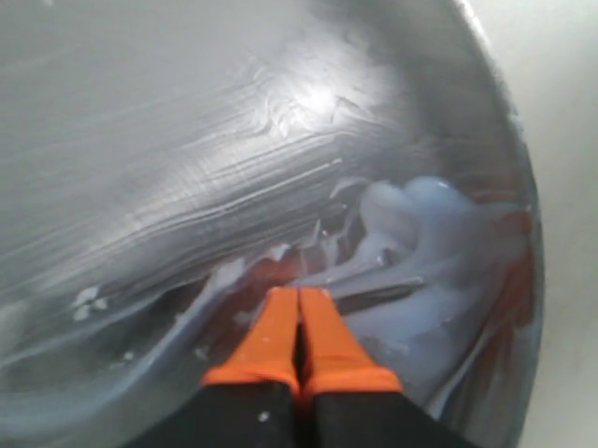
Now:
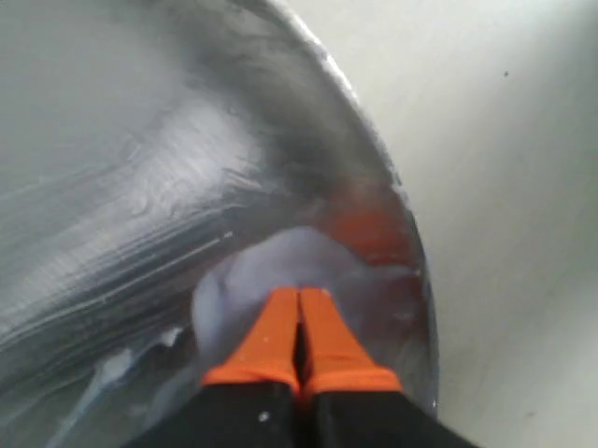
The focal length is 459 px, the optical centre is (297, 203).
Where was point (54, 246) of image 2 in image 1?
[184, 155]
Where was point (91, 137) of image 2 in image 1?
[222, 57]
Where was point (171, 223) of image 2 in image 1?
[286, 144]
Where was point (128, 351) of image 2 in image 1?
[240, 260]
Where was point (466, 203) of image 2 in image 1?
[576, 150]
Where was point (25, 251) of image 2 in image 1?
[159, 157]
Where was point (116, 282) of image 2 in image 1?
[234, 194]
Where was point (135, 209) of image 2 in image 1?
[256, 128]
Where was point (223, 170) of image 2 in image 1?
[337, 97]
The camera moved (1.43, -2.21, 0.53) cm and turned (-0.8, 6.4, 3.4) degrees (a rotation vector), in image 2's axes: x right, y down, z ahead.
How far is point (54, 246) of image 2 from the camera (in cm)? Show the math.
Same point in image 1: (184, 155)
Lens distortion: small
With the camera's turn undone = (184, 155) rotated by (0.8, -6.4, -3.4) degrees = (125, 155)
Shift in y = 155 − 246 = -91 px
Pixels from centre = 155 − 203 = -48 px
Depth = (focal length × move down − pixels from centre × move ahead) ÷ shift = (459 × (-2.21) − (-48) × 0.53) ÷ (-91) = (-1014.39 − (-25.44)) ÷ (-91) = -988.95 ÷ (-91) = 10.9 cm
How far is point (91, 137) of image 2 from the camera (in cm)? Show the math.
Same point in image 1: (222, 57)
Lens distortion: small
With the camera's turn undone = (222, 57) rotated by (0.8, -6.4, -3.4) degrees = (159, 52)
Shift in y = 52 − 137 = -85 px
Pixels from centre = 52 − 203 = -151 px
Depth = (focal length × move down − pixels from centre × move ahead) ÷ shift = (459 × (-2.21) − (-151) × 0.53) ÷ (-85) = (-1014.39 − (-80.03)) ÷ (-85) = -934.36 ÷ (-85) = 11.0 cm
